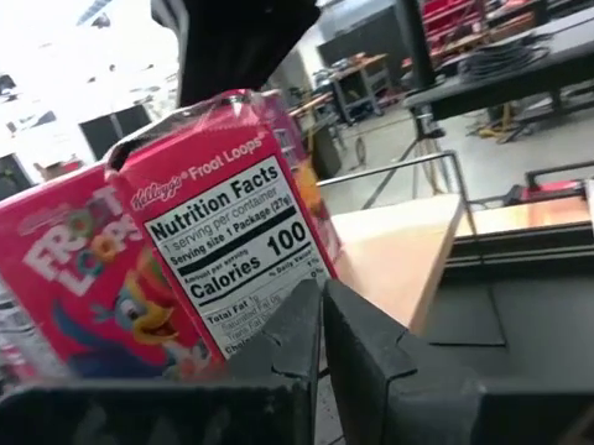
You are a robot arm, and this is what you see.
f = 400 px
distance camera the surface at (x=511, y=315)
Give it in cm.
37.4 centimeters.
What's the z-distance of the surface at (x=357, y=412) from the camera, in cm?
7.4 centimeters.
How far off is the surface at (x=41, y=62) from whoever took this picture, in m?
4.246 meters.
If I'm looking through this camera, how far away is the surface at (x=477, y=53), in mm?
804 millimeters.
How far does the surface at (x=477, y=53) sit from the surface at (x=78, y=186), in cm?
85.2 centimeters.
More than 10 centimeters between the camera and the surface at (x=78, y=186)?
Yep.
